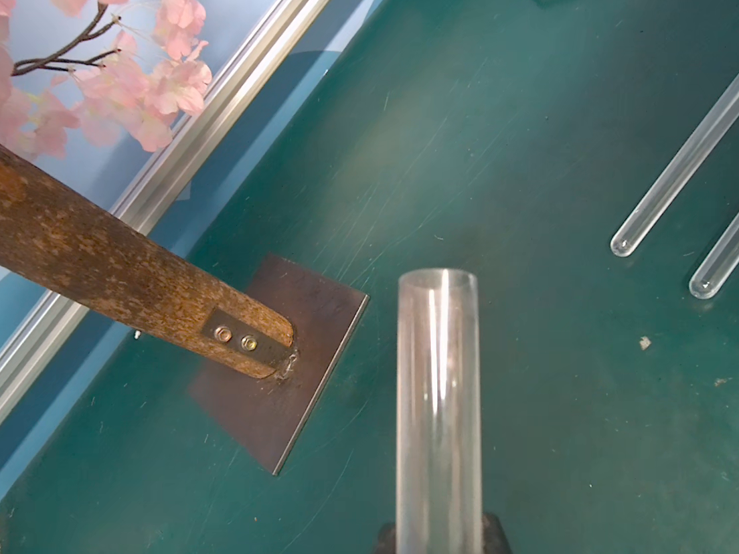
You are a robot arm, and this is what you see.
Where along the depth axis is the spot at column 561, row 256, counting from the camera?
Somewhere near 27.0 centimeters.

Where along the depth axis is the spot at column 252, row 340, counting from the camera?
Somewhere near 33.7 centimeters.

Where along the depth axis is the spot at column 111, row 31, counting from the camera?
Somewhere near 33.1 centimeters.

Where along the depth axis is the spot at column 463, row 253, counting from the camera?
Somewhere near 31.4 centimeters.

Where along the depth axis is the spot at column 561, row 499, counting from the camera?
Somewhere near 21.9 centimeters.

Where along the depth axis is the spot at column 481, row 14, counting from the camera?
Somewhere near 40.8 centimeters.

